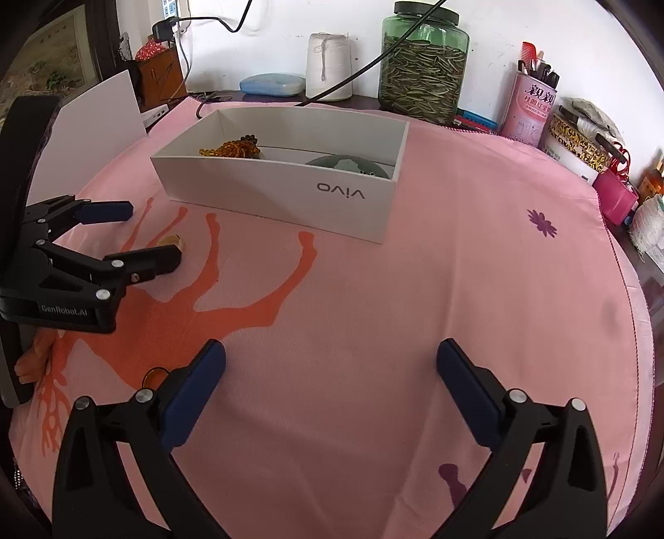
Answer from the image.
**Pixel (304, 103) is how far from the camera?**
0.255 m

**Is pixel (421, 61) more in the foreground than pixel (244, 446)?**
No

**How far back from the lens is pixel (152, 237)?**
0.160 m

**I want to know how far pixel (303, 200) is from the camera.**
0.144 m

**What's the range from the camera to pixel (328, 312)?**
0.126 m

**What's the range from the camera to pixel (196, 213)?**
0.174 m

